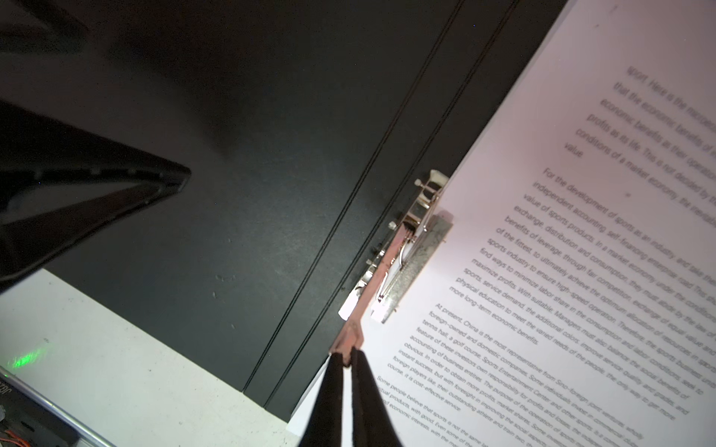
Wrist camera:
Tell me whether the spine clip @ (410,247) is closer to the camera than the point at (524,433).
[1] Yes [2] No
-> [1] Yes
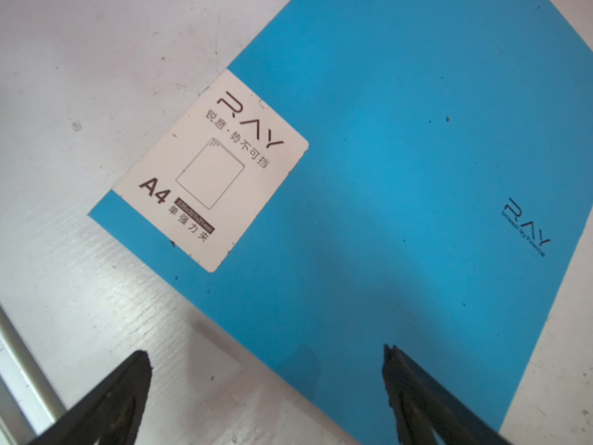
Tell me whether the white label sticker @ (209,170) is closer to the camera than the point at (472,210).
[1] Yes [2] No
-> [1] Yes
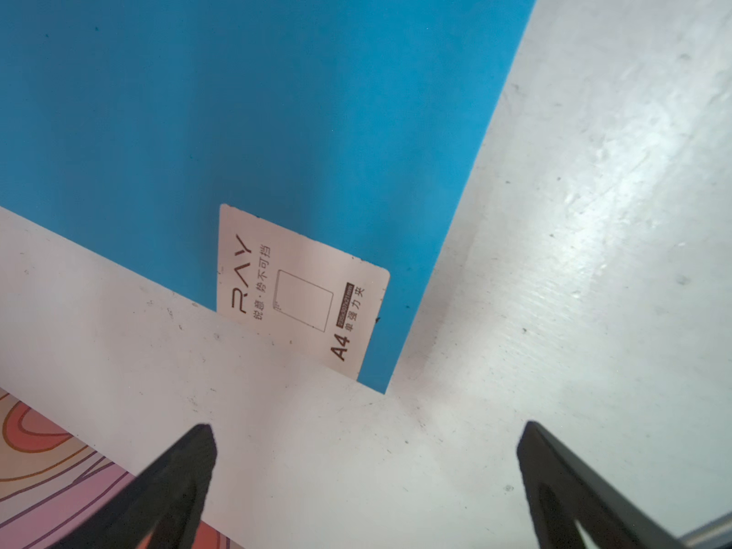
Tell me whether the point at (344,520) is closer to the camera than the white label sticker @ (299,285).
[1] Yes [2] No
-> [2] No
